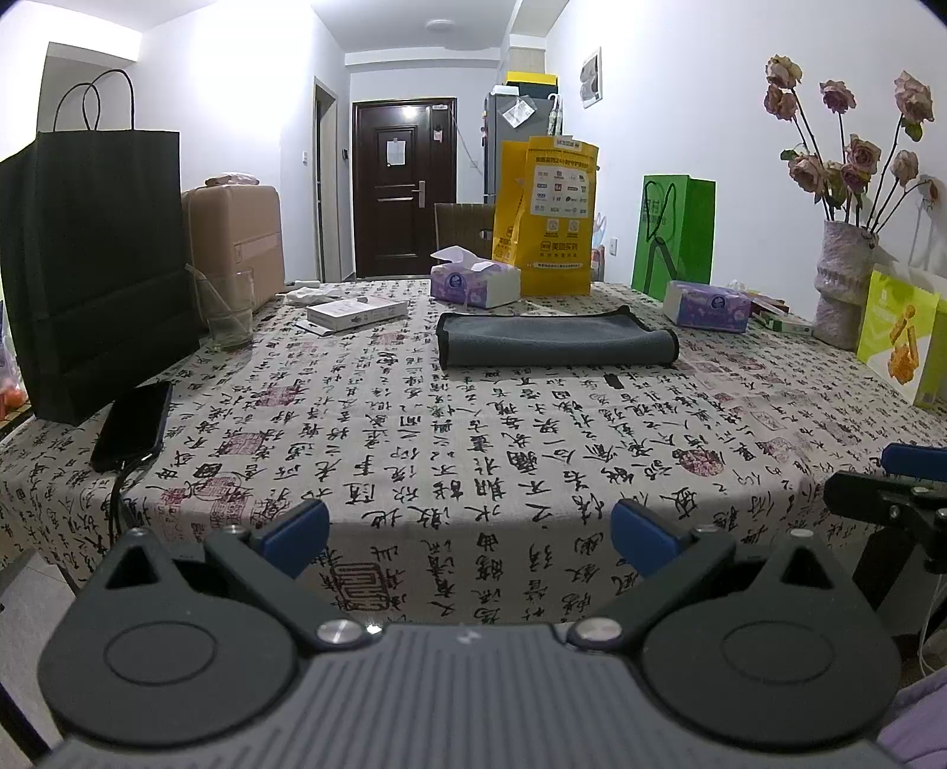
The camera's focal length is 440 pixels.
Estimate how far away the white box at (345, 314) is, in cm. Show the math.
Physical size: about 15.6 cm
Edges: (310, 321), (407, 302)
Apparent size = sqrt((407 - 310)^2 + (321 - 302)^2) = 99 px
Distance = focal length * physical size / apparent size = 440 * 15.6 / 99 = 69.3 cm
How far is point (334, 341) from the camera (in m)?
0.580
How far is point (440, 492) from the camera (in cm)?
29.1
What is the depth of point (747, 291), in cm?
87.3
